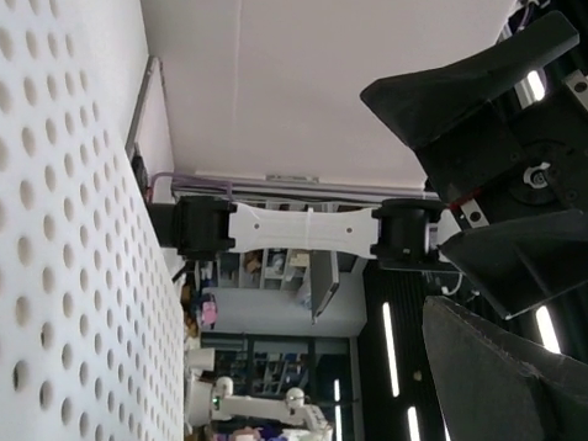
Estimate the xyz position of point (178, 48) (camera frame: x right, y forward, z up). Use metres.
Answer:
(-0.186, 0.792, 0.275)

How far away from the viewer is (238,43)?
788mm

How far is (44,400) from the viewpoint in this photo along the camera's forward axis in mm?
93

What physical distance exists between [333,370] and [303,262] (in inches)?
53.08

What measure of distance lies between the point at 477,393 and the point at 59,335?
0.089 m

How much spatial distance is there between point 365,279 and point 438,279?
520.1cm

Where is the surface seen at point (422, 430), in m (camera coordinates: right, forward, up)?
(1.183, 4.307, -1.939)

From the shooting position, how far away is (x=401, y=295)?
5.345m

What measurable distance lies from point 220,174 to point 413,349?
4.291 meters

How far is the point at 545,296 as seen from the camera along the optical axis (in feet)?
0.724

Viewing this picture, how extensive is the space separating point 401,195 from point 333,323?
5.183 metres

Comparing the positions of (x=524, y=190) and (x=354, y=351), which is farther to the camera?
(x=354, y=351)

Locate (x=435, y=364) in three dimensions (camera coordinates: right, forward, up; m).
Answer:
(0.039, 0.131, -0.040)

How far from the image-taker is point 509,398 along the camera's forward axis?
8.4 cm

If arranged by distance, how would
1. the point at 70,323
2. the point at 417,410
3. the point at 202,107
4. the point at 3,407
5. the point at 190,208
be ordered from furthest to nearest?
1. the point at 417,410
2. the point at 202,107
3. the point at 190,208
4. the point at 70,323
5. the point at 3,407

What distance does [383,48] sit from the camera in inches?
31.55

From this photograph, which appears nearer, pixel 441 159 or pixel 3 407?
pixel 3 407

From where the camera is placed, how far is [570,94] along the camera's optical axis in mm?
260

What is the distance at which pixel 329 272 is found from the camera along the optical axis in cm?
107.2

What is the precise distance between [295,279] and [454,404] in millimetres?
5961

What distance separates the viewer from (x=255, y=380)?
236.41 inches

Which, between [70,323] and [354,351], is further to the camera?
[354,351]

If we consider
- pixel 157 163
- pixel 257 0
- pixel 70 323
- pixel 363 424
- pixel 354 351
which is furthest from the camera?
pixel 354 351
